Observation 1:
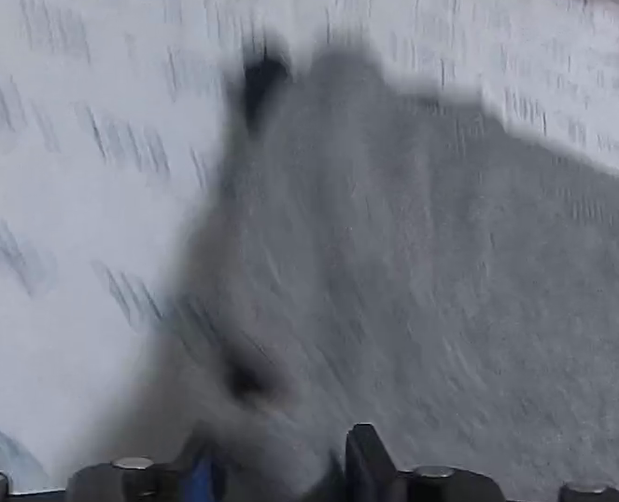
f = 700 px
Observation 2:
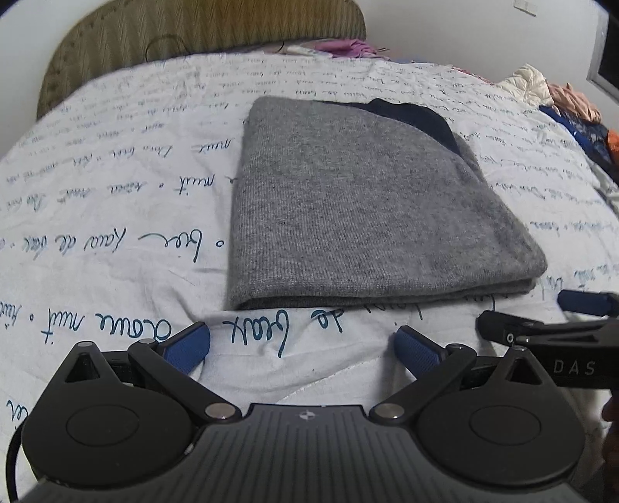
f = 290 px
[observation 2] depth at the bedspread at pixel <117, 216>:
188 millimetres
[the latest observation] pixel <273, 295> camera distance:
138 millimetres
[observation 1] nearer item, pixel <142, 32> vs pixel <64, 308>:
pixel <64, 308>
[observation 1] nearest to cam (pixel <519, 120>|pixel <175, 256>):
pixel <175, 256>
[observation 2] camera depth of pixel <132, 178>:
222 millimetres
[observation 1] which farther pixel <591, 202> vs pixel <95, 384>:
pixel <591, 202>
